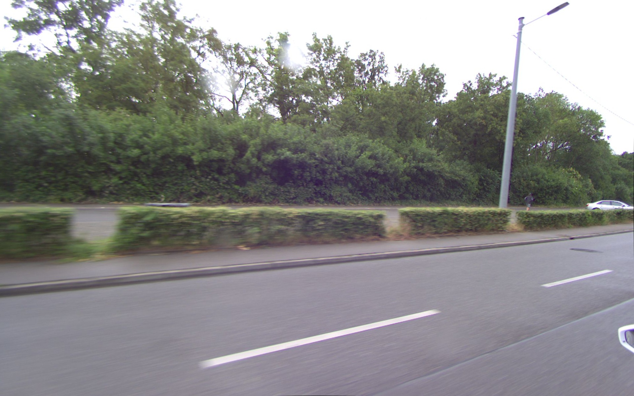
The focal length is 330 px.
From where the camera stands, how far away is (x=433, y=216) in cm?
1149

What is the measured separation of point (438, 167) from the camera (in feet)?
118

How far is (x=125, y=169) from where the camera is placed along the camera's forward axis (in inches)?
829

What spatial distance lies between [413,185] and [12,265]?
34.5 m

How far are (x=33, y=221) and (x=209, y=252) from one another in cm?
316

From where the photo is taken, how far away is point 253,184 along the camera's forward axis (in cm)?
2510

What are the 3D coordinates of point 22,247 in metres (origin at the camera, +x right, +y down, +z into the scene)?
(-5.36, 0.81, 5.88)

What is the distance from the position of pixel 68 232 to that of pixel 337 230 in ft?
20.3

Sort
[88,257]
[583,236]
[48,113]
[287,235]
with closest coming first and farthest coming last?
[88,257]
[287,235]
[583,236]
[48,113]

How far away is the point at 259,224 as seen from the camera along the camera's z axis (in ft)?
27.2

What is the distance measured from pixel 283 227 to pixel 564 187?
6062cm

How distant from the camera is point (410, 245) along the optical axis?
9129 millimetres

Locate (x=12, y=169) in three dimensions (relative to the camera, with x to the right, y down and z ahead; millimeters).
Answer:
(-17436, -1715, 18460)

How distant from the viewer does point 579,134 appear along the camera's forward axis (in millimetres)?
61492

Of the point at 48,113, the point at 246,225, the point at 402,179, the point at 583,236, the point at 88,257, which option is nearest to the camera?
the point at 88,257

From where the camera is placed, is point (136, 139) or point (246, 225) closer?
point (246, 225)

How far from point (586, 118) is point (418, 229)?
2475 inches

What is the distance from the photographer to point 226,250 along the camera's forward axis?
7472 millimetres

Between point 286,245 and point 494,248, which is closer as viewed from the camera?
point 286,245

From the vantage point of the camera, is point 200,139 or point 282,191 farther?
point 282,191

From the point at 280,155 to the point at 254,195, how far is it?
11.9ft

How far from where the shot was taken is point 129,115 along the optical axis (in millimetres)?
22957

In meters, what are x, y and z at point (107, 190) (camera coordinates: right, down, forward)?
(-13.61, -0.59, 20.88)
